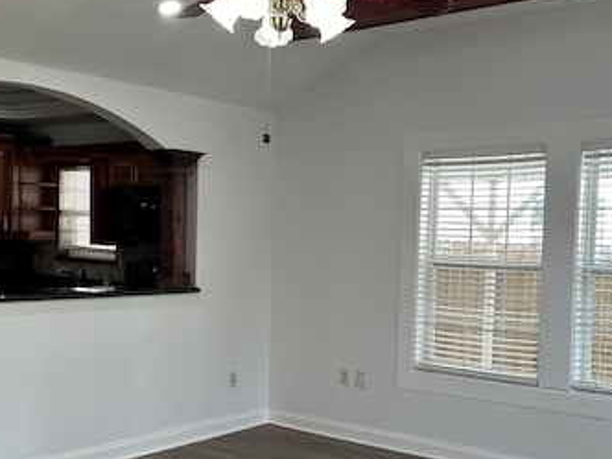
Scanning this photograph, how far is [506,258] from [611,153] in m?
0.89

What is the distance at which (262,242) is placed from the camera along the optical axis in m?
6.14

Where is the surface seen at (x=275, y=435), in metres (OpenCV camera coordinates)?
(-0.21, 1.47, 5.74)

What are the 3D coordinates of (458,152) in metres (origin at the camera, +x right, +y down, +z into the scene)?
(0.98, -0.50, 5.26)

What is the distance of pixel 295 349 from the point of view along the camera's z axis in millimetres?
6039

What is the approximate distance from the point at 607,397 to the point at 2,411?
3.40 metres

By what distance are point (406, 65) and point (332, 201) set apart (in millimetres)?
1078

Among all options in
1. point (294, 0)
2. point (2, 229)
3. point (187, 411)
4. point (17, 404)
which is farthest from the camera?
point (2, 229)

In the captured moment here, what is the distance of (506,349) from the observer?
5040mm

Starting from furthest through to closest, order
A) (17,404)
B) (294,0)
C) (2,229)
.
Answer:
1. (2,229)
2. (17,404)
3. (294,0)

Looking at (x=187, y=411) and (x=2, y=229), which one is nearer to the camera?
(x=187, y=411)

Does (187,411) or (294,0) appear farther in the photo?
(187,411)

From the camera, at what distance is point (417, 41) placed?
542 centimetres

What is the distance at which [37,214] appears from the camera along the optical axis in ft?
25.3

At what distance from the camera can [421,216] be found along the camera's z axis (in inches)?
214

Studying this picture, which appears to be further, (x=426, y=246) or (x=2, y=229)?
(x=2, y=229)

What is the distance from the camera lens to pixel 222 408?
5812 millimetres

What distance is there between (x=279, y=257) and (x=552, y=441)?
7.90ft

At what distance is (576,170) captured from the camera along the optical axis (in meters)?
4.74

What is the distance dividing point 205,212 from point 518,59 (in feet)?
7.58

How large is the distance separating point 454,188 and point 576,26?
4.02ft

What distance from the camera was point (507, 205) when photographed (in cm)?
508

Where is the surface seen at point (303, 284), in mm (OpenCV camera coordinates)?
(-18, 409, 6006)
